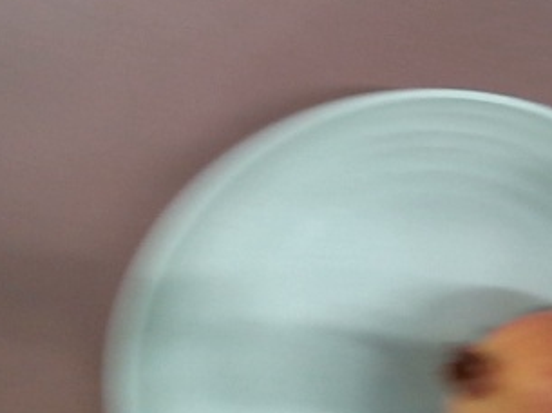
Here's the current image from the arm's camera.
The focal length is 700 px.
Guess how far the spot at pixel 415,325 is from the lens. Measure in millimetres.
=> That's 268 millimetres.
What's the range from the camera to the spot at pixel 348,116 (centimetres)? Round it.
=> Approximately 24 centimetres.
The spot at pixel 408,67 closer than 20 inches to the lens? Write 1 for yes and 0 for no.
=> 1
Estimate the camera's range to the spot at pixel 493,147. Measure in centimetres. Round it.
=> 25 centimetres.
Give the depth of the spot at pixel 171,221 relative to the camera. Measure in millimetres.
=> 277 millimetres or so.
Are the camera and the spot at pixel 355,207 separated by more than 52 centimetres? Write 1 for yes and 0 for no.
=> 0
